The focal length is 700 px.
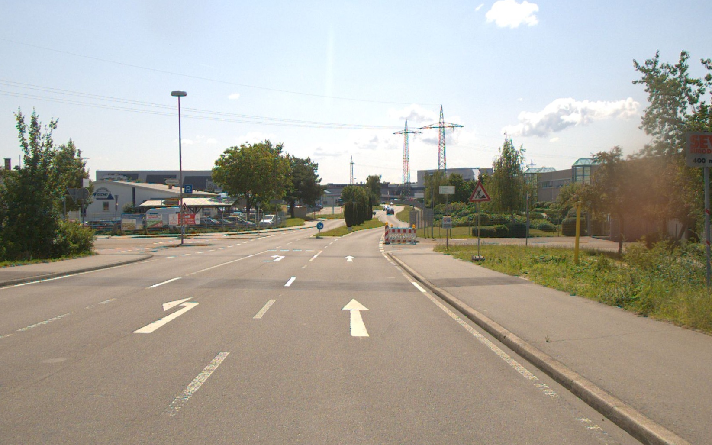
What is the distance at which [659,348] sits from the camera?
8153 millimetres

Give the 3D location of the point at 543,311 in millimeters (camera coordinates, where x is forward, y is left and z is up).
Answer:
(11703, -3133, -1409)

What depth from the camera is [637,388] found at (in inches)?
246

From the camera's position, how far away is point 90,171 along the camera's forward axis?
51.4 metres

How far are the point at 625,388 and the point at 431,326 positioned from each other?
4872 millimetres

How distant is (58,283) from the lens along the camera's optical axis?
17.9 m

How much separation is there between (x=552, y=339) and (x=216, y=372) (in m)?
4.31

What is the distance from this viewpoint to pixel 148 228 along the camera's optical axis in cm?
6576

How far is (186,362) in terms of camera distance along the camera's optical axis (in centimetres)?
780

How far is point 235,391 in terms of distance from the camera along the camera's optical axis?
6407mm

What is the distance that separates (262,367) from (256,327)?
2955 mm

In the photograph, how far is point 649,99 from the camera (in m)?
15.3

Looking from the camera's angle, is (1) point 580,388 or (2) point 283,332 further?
(2) point 283,332

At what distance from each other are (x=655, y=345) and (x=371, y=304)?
632cm

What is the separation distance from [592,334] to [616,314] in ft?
6.58

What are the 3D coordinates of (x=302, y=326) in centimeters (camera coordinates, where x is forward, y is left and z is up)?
(1065, 81, -152)

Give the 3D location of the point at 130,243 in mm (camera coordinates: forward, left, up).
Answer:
(53860, 17510, -1518)

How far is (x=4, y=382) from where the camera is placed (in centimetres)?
684

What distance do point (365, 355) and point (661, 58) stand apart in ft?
39.1

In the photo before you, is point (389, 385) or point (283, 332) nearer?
point (389, 385)

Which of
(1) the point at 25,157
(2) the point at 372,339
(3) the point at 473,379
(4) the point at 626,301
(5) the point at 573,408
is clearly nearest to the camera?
(5) the point at 573,408

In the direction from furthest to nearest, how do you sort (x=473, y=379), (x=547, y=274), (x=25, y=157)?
1. (x=25, y=157)
2. (x=547, y=274)
3. (x=473, y=379)

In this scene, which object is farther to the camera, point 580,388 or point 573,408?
point 580,388
